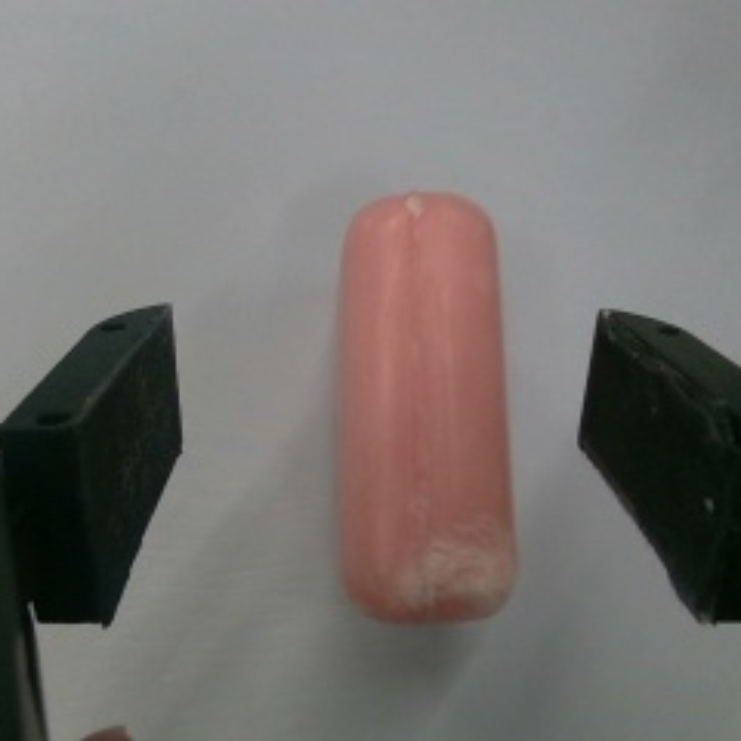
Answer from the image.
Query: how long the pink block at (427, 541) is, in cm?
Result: 7.5cm
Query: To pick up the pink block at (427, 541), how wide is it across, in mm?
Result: 29mm
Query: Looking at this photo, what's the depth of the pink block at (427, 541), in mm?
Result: 107mm
